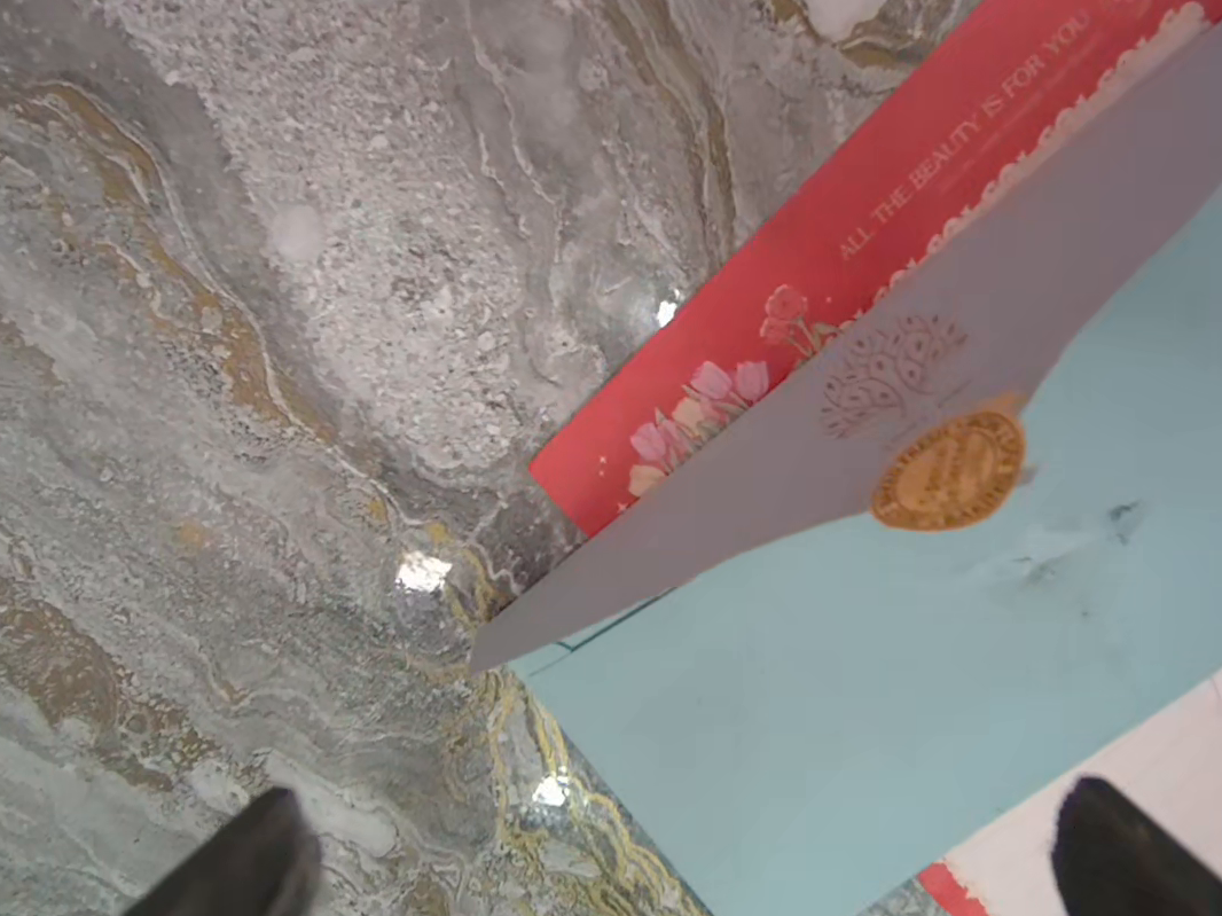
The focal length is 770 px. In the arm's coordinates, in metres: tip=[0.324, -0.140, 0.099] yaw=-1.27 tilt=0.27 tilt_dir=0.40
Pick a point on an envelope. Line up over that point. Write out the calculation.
Envelope: at (1085, 564)
Going straight down, the gripper lands at: (698, 536)
Offset right in the image ≈ 0.089 m
Offset up in the image ≈ -0.004 m
Image right, in the arm's axes = (cos(yaw), sin(yaw)) = (cos(-1.27), sin(-1.27)) = (0.296, -0.955)
Image up, in the arm's axes = (-sin(yaw), cos(yaw)) = (0.955, 0.296)
Move = offset right × image right + offset up × image up = 0.089 × (0.296, -0.955) + (-0.004) × (0.955, 0.296) = (0.023, -0.086) m
Goal = tip + move = (0.324, -0.140) + (0.023, -0.086) = (0.347, -0.226) m
Distance to move = √(0.023² + (-0.086)²) = 0.089 m
Already lined up (within 0.02 m)? 0.089 ≥ 0.02, so no
